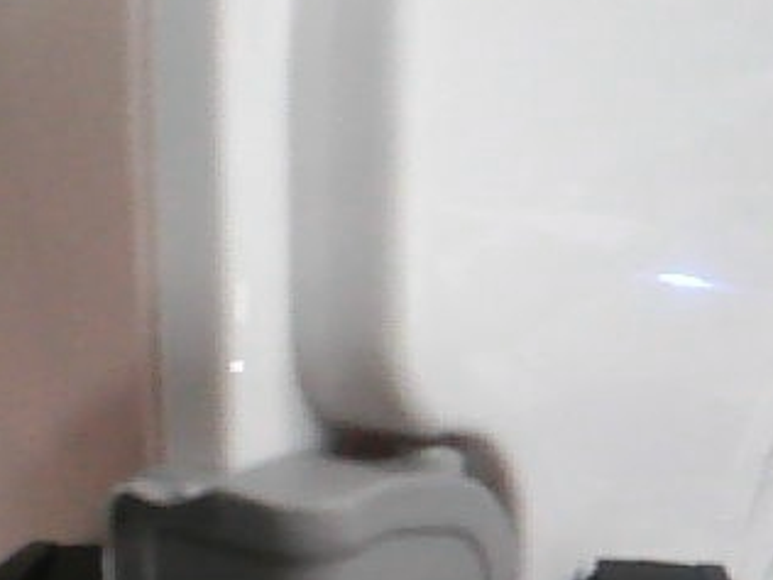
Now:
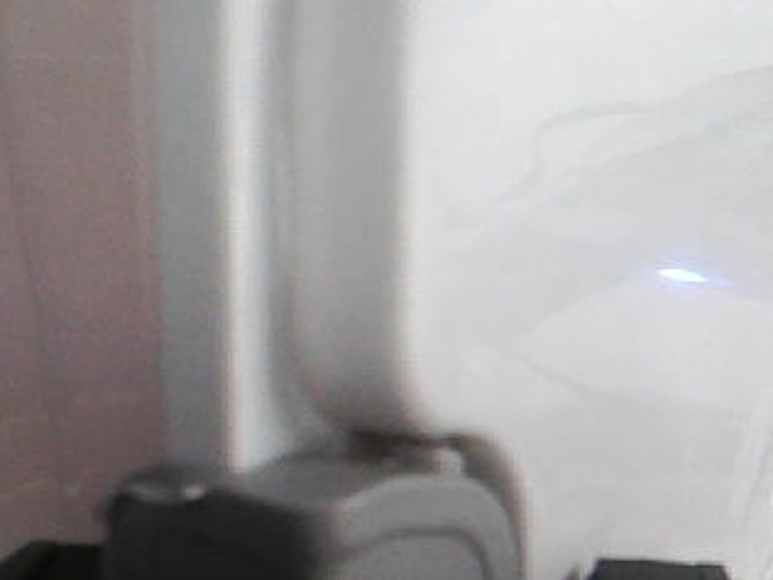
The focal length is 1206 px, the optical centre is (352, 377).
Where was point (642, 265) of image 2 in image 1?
[639, 261]
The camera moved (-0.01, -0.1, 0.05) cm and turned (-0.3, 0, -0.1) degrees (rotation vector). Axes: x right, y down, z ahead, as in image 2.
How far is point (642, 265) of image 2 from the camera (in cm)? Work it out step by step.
Same point in image 1: (639, 261)
Lens distortion: small
Corrected for the turn = (639, 261) rotated by (0.3, 0, 0.1) degrees = (639, 255)
Shift in y = 255 − 265 = -10 px
Pixels from centre = 255 − 377 = -122 px
Depth = (focal length × move down − pixels from centre × move ahead) ÷ shift = (1206 × (-0.1) − (-122) × 0.05) ÷ (-10) = (-120.6 − (-6.1)) ÷ (-10) = -114.5 ÷ (-10) = 11.4 cm
